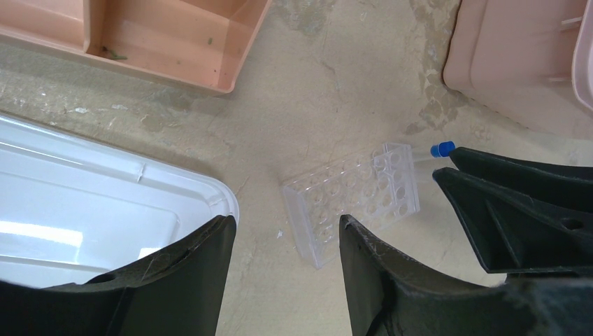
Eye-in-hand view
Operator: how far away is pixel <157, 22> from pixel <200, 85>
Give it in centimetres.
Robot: 6.3
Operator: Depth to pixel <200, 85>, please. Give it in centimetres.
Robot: 19.2
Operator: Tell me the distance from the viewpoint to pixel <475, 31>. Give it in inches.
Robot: 12.4
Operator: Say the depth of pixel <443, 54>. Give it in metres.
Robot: 0.350
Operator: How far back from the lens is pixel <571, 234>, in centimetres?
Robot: 16.6
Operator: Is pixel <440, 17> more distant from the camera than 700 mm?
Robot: no
